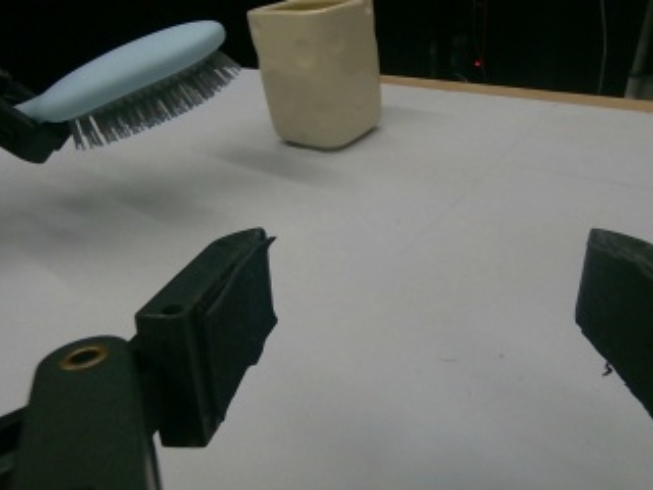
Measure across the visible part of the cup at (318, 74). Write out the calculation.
Actual span ~ 9.5 cm
Opposite edges: (262, 80), (378, 68)
Span in the image = sqrt((378 - 262)**2 + (80 - 68)**2) = 117 px
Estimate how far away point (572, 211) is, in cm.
26.9
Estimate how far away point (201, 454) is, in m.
0.157
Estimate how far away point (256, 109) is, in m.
0.493
